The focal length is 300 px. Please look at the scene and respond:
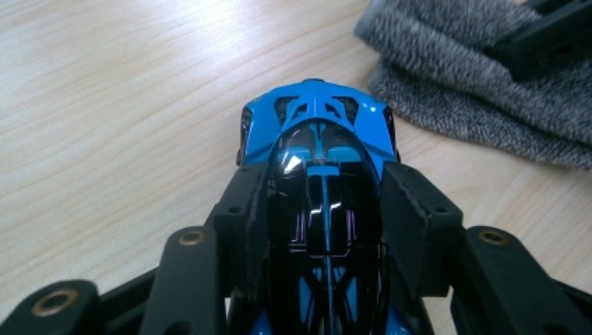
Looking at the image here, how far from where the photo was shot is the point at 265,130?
11.4 cm

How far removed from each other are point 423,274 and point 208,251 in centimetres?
5.0

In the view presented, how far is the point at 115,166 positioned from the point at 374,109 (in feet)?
0.407

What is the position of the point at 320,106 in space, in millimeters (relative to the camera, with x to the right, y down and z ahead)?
(10, -25, 126)

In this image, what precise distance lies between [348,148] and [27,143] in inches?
6.32

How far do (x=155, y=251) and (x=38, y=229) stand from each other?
0.054 meters

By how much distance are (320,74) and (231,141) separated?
6.6 centimetres

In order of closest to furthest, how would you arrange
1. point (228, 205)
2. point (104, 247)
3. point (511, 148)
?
point (228, 205)
point (104, 247)
point (511, 148)

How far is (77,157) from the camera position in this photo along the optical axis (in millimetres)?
148

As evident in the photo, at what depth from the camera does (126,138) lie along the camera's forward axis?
153mm

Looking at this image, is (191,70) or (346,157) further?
(191,70)

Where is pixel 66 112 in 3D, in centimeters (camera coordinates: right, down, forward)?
(-12.3, -3.0, 16.1)

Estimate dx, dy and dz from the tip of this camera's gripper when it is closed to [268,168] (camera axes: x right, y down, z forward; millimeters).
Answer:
(-19, -7, -13)

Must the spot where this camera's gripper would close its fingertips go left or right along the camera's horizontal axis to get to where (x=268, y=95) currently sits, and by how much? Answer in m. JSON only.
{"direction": "left", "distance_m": 0.021}

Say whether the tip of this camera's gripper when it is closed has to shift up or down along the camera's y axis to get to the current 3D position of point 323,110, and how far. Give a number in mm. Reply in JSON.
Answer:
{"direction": "up", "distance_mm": 31}

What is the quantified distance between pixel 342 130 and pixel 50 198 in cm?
13.5

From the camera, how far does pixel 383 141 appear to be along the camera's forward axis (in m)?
0.111

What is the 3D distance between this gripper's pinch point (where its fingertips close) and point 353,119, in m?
0.031

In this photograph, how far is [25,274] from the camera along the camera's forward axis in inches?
4.84

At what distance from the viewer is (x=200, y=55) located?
7.14 inches

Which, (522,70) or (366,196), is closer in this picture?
(366,196)

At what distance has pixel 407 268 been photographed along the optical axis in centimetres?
7.8

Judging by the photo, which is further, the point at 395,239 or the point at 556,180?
the point at 556,180

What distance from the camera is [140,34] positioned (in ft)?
0.621

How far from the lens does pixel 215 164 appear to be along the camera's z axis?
0.483 feet

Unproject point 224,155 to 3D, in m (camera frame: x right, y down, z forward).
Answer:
(-0.036, -0.006, 0.150)

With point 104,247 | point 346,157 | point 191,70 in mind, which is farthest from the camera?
point 191,70
